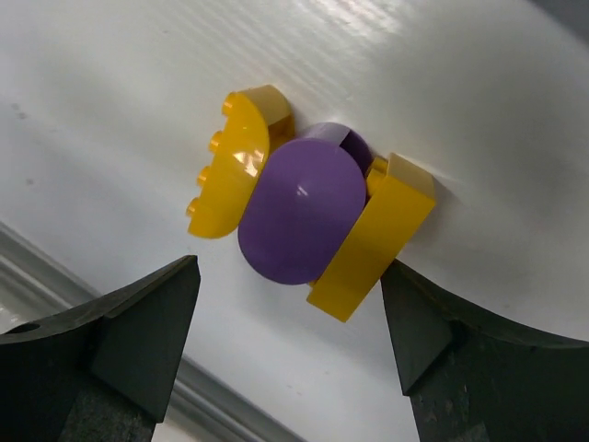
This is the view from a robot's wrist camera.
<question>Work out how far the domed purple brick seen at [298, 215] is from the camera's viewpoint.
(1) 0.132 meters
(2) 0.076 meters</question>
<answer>1</answer>
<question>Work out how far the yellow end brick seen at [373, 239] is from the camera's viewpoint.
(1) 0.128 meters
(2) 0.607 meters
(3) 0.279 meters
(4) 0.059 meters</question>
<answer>1</answer>
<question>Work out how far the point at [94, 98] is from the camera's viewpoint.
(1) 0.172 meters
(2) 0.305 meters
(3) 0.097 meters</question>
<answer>1</answer>
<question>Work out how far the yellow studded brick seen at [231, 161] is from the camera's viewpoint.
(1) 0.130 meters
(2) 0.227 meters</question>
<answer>1</answer>
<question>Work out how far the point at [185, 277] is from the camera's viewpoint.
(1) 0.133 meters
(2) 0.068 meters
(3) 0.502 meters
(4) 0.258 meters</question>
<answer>1</answer>
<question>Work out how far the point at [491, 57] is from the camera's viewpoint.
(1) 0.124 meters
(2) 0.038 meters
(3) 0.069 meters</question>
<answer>1</answer>
